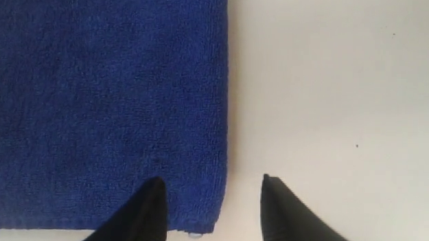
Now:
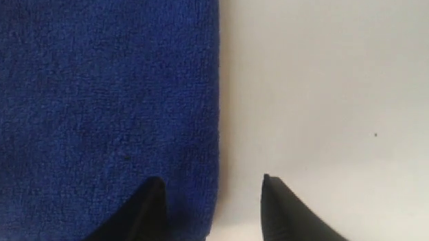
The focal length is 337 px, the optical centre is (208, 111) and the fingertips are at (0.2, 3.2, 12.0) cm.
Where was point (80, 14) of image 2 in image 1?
[125, 54]
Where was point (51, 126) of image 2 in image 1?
[103, 136]
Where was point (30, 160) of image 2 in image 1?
[87, 160]
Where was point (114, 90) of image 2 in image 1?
[148, 109]
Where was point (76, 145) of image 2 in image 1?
[120, 150]
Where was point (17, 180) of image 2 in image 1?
[77, 175]
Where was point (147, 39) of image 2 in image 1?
[174, 71]
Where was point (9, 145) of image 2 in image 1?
[72, 149]
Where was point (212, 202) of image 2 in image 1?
[222, 195]
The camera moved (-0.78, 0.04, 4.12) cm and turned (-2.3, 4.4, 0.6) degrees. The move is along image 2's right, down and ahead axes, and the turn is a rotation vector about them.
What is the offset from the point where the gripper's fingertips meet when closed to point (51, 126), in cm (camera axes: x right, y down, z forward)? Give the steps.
In image 1: (103, 136)
Lens distortion: small
Without the rotation = (103, 136) rotated by (2.3, -4.4, -0.6) degrees = (74, 124)
Shift in x = 74 − 51 = 23 px
Pixels from centre = 74 − 208 = -134 px
Depth = (focal length × move right − pixels from centre × move ahead) / shift = (337 × (-0.78) − (-134) × 4.12) / 23 = (-262.86 − (-552.08)) / 23 = 289.22 / 23 = 12.6 cm
Right of the camera = (x − centre x) × depth / focal length = (51 − 208) × 12.6 / 337 = -5.9 cm
Down from the camera = (y − centre y) × depth / focal length = (126 − 111) × 12.6 / 337 = 0.6 cm
Offset = (right, down, depth) − fingertips = (-5.9, 0.6, 12.6) − (0.2, 3.2, 12.0) = (-6.1, -2.6, 0.6) cm
Between the fingers? no
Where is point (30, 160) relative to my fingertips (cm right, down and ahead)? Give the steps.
In image 1: (87, 160)
Lens distortion: small
Without the rotation = (87, 160) rotated by (2.3, -4.4, -0.6) degrees = (58, 149)
Shift in x = 58 − 30 = 28 px
Pixels from centre = 58 − 208 = -150 px
Depth = (focal length × move right − pixels from centre × move ahead) / shift = (337 × (-0.78) − (-150) × 4.12) / 28 = (-262.86 − (-618)) / 28 = 355.14 / 28 = 12.7 cm
Right of the camera = (x − centre x) × depth / focal length = (30 − 208) × 12.7 / 337 = -6.7 cm
Down from the camera = (y − centre y) × depth / focal length = (160 − 111) × 12.7 / 337 = 1.8 cm
Offset = (right, down, depth) − fingertips = (-6.7, 1.8, 12.7) − (0.2, 3.2, 12.0) = (-6.9, -1.4, 0.7) cm
Between the fingers? no
